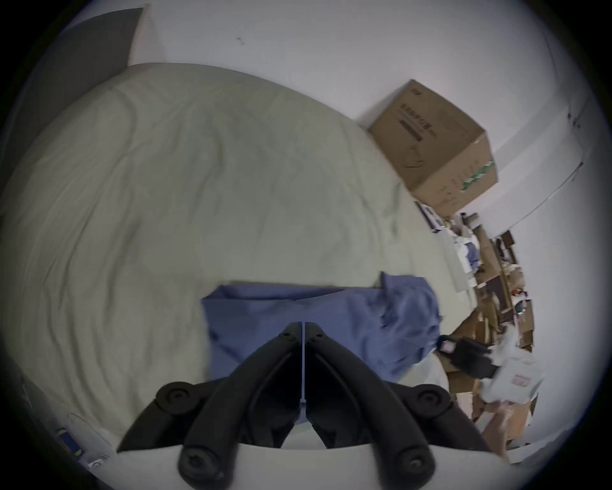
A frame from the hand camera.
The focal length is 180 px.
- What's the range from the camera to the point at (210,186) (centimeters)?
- It's about 23.0 centimetres away.
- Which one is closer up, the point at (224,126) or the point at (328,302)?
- Going with the point at (328,302).
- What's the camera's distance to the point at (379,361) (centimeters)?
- Somewhere near 21.3 centimetres.
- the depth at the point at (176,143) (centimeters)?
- It's about 22.7 centimetres away.
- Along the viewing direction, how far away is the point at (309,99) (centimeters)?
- Close to 72.6 centimetres.
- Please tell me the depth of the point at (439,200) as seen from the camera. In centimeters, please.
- Roughly 79.9 centimetres from the viewpoint.
